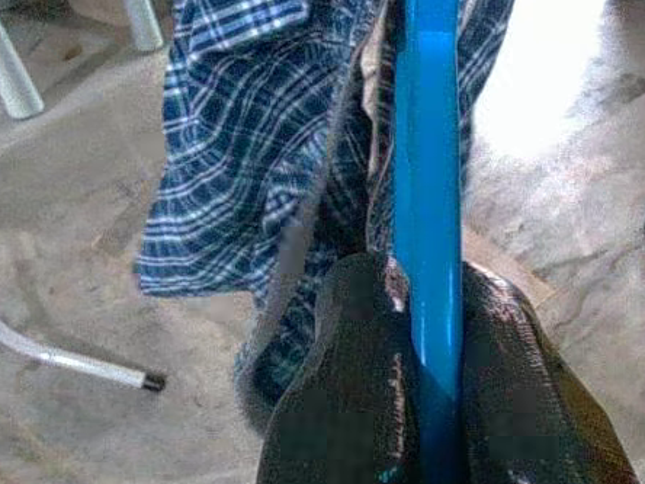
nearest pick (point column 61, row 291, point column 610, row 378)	Point column 610, row 378
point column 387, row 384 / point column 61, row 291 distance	111.8 centimeters
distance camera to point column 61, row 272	111.2 centimeters
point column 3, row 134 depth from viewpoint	145.1 centimeters
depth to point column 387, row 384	6.3 centimeters
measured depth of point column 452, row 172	7.8 centimeters
